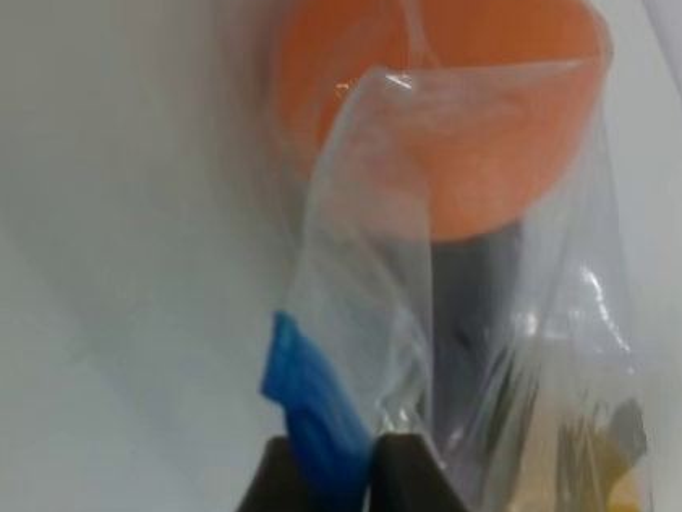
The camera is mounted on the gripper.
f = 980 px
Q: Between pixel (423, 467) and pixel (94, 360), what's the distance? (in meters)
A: 0.104
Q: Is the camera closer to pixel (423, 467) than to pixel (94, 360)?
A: yes
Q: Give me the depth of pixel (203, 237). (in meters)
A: 0.212
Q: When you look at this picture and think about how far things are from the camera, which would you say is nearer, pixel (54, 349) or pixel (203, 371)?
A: pixel (54, 349)
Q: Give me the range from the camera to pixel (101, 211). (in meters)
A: 0.191
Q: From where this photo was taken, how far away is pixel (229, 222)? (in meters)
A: 0.217
